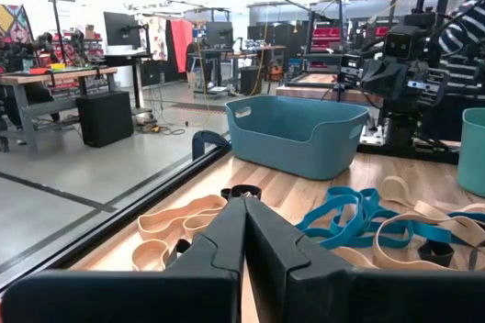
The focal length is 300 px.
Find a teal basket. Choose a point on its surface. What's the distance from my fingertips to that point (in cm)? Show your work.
Where the fingertips would meet: pixel (246, 212), depth ≈ 11.0 cm
Teal basket: pixel (315, 133), depth ≈ 54.9 cm
Forward = object depth − fingertip depth = 54.9 − 11.0 = 43.9 cm
Right of the fingertips ≈ 16.9 cm
Down from the fingertips ≈ -6.9 cm
Distance = √(forward² + right² + down²) = √(43.9² + 16.9² + (-6.9)²) = 47.5 cm
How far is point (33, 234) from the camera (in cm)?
192.3
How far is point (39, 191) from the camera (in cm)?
251.0
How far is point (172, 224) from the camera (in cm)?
40.7
